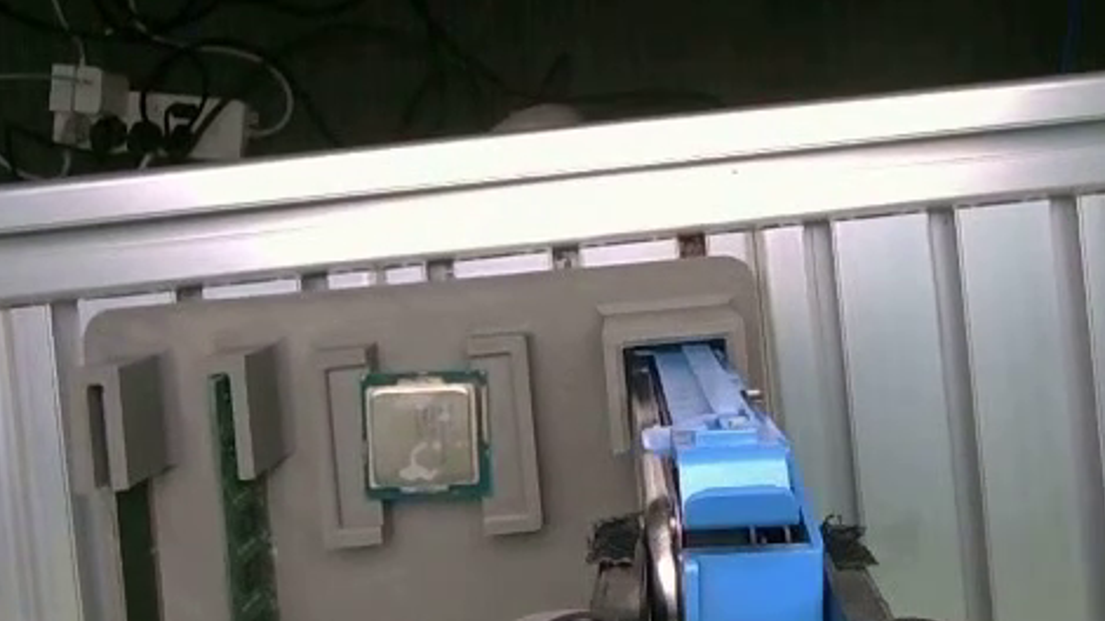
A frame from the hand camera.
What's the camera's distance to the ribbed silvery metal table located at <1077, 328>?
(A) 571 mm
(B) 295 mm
(B)
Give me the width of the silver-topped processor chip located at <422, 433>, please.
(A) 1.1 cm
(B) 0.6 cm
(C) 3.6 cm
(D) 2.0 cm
(C)
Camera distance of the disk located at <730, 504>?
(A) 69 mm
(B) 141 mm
(B)
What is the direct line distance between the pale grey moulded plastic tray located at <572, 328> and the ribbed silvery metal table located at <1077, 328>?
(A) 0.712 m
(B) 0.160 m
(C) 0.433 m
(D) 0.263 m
(B)
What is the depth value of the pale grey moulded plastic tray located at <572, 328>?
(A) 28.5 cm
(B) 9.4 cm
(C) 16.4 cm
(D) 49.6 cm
(A)
